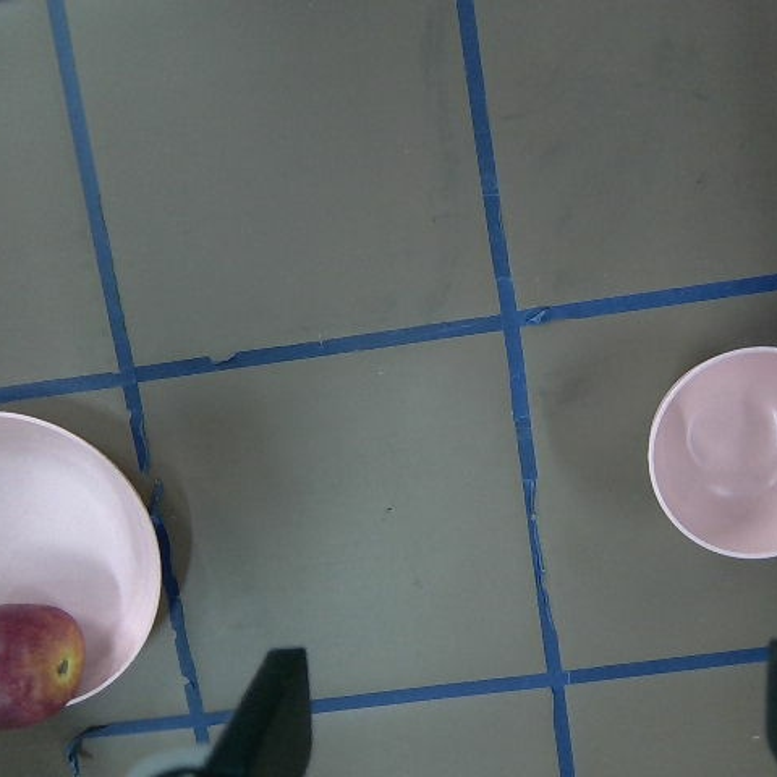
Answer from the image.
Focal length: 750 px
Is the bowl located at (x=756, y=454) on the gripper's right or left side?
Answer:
right
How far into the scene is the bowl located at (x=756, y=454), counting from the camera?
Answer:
18.0 inches
